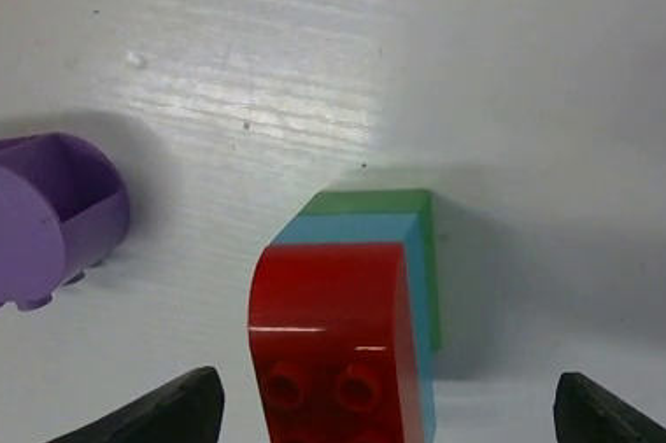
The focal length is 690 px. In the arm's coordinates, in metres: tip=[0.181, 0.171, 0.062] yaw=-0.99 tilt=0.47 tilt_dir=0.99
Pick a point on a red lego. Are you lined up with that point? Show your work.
Red lego: at (332, 344)
Going straight down, the gripper lands at: (385, 386)
Error right in the image: about -0.010 m
Error up in the image: about 0.012 m
Image right, in the arm's axes = (cos(yaw), sin(yaw)) = (cos(-0.99), sin(-0.99)) = (0.549, -0.836)
Image up, in the arm's axes = (-sin(yaw), cos(yaw)) = (0.836, 0.549)
Move = error right * image right + error up * image up = -0.010 * (0.549, -0.836) + 0.012 * (0.836, 0.549) = (0.005, 0.015) m
New position = tip + move = (0.181, 0.171) + (0.005, 0.015) = (0.186, 0.186) m
Length of the move = sqrt(0.005^2 + 0.015^2) = 0.016 m
Lined up (within 0.02 m)? 0.016 < 0.02, so yes
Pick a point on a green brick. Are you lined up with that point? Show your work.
Green brick: at (409, 200)
Going straight down, the gripper lands at: (385, 386)
Error right in the image: about -0.004 m
Error up in the image: about 0.029 m
Image right, in the arm's axes = (cos(yaw), sin(yaw)) = (cos(-0.99), sin(-0.99)) = (0.549, -0.836)
Image up, in the arm's axes = (-sin(yaw), cos(yaw)) = (0.836, 0.549)
Move = error right * image right + error up * image up = -0.004 * (0.549, -0.836) + 0.029 * (0.836, 0.549) = (0.022, 0.019) m
New position = tip + move = (0.181, 0.171) + (0.022, 0.019) = (0.203, 0.190) m
Length of the move = sqrt(0.022^2 + 0.019^2) = 0.029 m
Lined up (within 0.02 m)? 0.029 >= 0.02, so no
